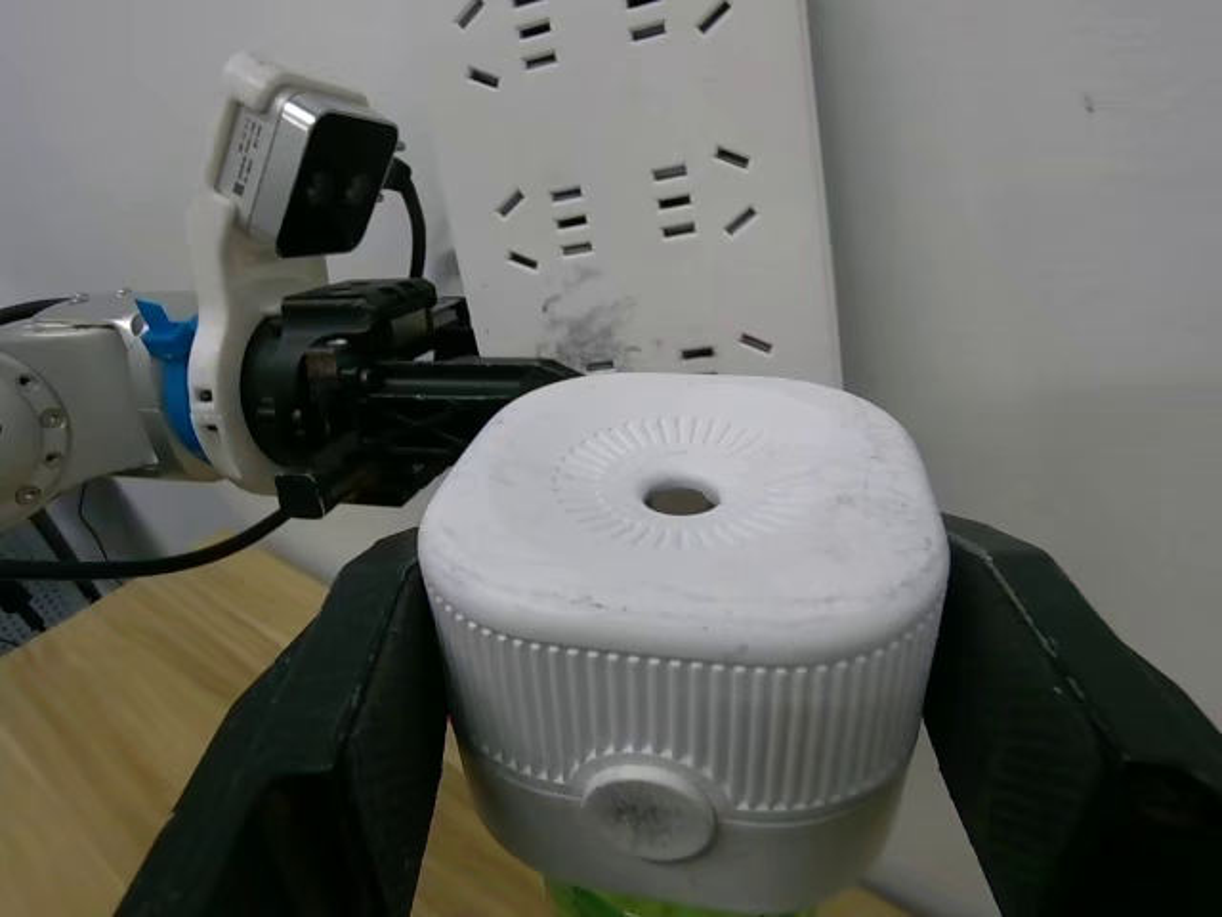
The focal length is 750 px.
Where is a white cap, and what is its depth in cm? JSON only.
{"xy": [690, 692], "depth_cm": 6.6}
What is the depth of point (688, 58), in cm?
16.7
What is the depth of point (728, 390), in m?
0.109
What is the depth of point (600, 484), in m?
0.088
